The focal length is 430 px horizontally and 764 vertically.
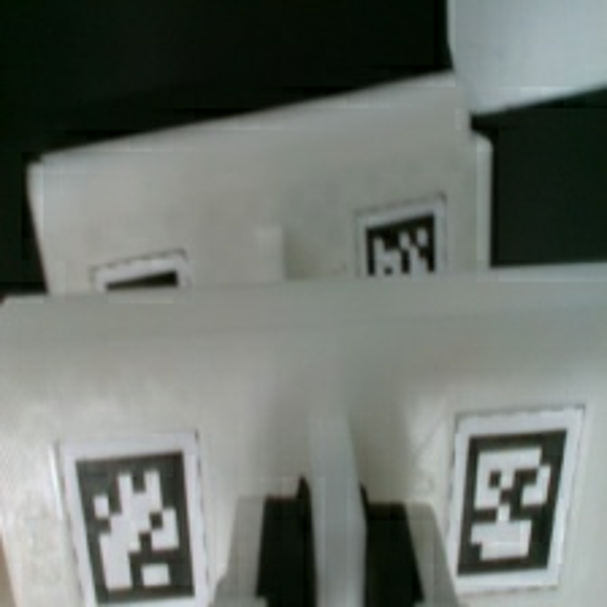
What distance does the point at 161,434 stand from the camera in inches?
2.89

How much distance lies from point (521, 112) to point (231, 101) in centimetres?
8.8

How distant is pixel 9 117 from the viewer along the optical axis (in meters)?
0.122

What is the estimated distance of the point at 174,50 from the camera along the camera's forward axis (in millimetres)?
121

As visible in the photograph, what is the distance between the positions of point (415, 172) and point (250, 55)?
0.051 m

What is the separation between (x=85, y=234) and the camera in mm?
118

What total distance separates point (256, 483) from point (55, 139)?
91 mm

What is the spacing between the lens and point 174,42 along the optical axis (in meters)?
0.121

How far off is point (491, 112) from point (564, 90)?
0.023 metres

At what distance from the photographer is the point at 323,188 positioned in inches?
4.68

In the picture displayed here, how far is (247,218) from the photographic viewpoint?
4.71 inches

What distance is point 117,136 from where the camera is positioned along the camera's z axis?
0.409 ft

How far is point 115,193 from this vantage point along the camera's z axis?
0.117 meters

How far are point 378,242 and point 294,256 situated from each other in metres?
0.024

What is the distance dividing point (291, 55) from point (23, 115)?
0.077m

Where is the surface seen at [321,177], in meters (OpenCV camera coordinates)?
(0.004, -0.019, 0.118)

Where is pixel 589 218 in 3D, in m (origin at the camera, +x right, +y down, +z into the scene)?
(0.091, -0.015, 0.139)

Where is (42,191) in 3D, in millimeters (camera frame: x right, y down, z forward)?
(-71, -16, 115)
